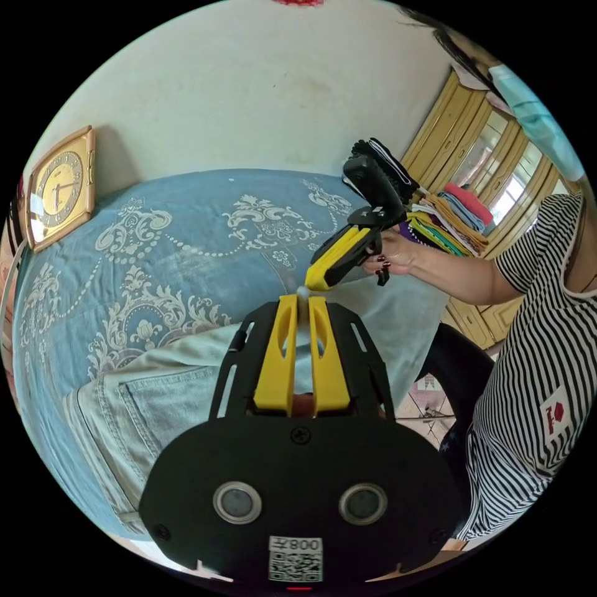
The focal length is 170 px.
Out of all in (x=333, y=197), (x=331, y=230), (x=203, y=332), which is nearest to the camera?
(x=203, y=332)

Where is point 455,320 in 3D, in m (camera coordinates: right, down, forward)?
(2.404, 0.249, 2.071)

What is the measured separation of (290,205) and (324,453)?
3.371 feet

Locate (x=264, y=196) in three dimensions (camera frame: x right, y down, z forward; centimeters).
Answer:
(-20.3, -59.6, 84.7)

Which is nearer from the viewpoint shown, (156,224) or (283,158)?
(156,224)

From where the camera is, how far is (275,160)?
1.057m

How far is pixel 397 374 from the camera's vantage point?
46.7cm

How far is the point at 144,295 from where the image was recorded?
399 millimetres

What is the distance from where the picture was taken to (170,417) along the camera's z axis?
0.259 m

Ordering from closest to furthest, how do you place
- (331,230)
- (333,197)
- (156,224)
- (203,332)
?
(203,332)
(156,224)
(331,230)
(333,197)

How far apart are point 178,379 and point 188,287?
275 mm

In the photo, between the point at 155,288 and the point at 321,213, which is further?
the point at 321,213

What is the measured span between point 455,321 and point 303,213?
2.788 meters

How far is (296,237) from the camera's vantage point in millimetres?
730

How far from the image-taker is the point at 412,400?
140.5 centimetres

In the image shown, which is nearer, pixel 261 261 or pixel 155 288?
pixel 155 288

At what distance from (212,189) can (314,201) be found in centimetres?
61.5

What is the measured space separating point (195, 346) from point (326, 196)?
1.230 meters

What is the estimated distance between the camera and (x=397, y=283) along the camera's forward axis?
0.726m

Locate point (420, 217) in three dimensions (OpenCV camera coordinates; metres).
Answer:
(0.838, -0.614, 0.969)

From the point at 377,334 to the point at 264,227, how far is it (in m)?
0.619

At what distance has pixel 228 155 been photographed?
0.847 metres

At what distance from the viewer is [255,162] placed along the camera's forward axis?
39.38 inches
